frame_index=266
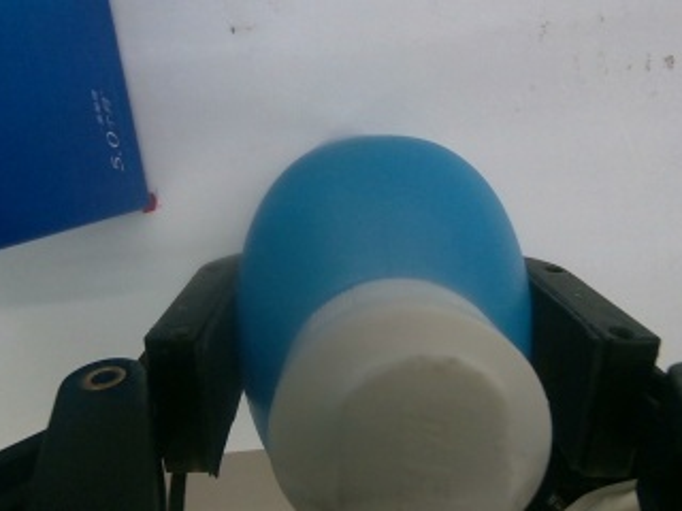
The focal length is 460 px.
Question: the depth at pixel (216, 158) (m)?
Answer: 0.227 m.

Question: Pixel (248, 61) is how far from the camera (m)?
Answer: 0.218 m.

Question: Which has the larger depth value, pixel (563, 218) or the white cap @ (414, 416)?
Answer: Pixel (563, 218).

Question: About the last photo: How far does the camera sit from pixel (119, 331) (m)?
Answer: 0.246 m.

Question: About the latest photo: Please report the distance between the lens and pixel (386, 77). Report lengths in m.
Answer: 0.221 m.

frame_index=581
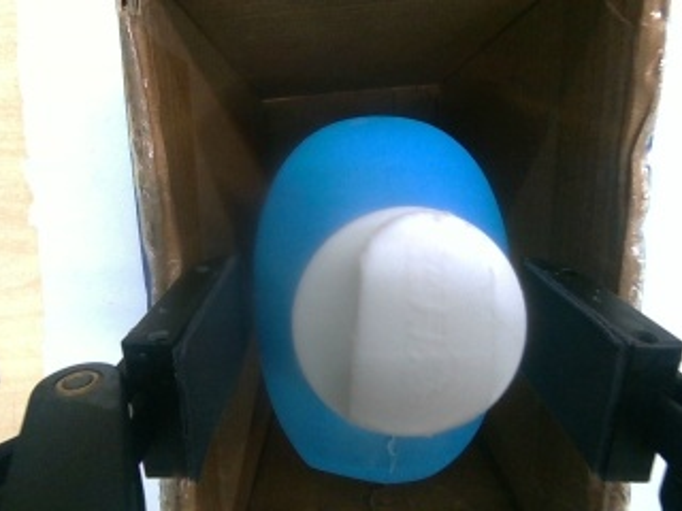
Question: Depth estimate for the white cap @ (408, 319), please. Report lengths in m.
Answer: 0.049 m.

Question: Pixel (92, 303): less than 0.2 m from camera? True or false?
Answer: False.

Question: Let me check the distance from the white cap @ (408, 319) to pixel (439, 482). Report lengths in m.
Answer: 0.131 m.

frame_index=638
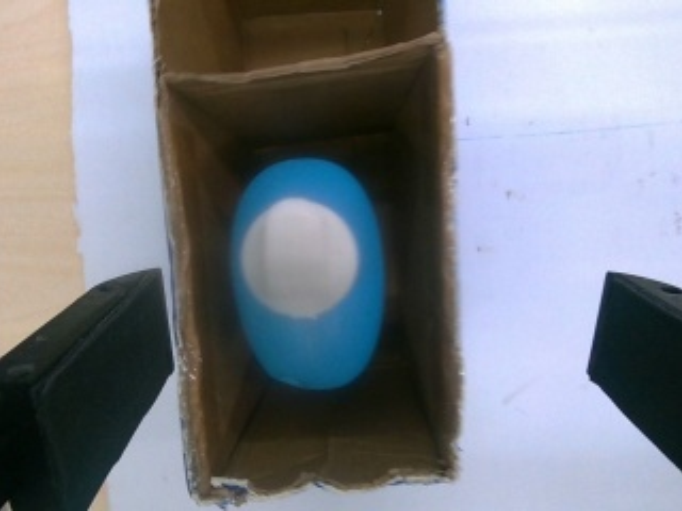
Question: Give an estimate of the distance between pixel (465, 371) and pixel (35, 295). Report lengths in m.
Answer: 0.320 m.

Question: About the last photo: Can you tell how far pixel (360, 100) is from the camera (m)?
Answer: 0.210 m.

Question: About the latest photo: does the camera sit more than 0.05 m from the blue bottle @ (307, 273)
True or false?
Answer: True.

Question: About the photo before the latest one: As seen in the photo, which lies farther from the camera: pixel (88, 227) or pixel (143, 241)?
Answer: Pixel (88, 227).

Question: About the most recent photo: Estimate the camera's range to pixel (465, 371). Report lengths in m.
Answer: 0.319 m.

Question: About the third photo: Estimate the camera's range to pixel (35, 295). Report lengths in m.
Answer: 0.340 m.

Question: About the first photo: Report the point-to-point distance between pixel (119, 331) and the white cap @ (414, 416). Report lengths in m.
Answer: 0.230 m.

